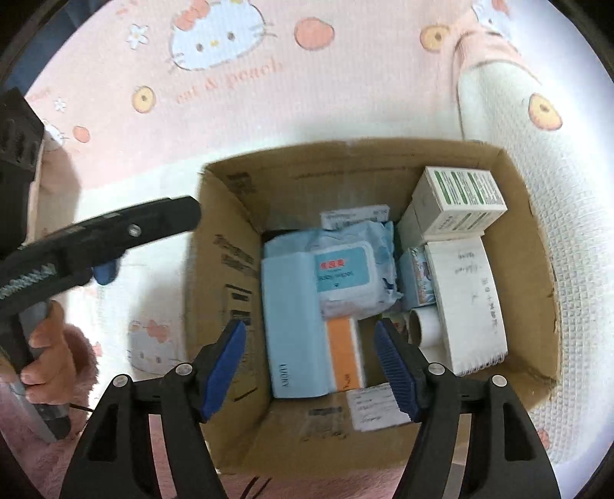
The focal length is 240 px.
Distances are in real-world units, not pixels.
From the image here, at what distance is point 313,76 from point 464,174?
303 millimetres

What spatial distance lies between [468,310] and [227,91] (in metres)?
0.484

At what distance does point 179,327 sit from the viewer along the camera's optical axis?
35.0 centimetres

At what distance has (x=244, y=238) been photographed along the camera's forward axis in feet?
0.805

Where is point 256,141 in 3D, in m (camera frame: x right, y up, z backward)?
(-0.095, 0.223, -0.410)

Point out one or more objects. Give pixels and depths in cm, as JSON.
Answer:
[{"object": "pink-and-white cartoon-print blanket", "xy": [345, 96], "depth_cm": 33.9}]

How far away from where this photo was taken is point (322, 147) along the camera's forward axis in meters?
0.172

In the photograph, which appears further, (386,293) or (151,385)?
(386,293)

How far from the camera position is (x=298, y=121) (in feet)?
1.266

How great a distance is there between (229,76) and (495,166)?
0.421 m

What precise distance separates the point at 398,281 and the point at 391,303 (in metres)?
0.027

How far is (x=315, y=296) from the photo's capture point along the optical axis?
26.1cm

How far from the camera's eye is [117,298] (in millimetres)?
387

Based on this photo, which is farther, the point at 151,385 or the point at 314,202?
the point at 314,202

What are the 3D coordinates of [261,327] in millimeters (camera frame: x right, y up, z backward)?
(-49, -78, -251)

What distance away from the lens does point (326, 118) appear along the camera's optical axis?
37.6 centimetres

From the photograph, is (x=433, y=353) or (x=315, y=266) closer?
(x=433, y=353)

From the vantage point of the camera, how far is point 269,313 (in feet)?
0.839
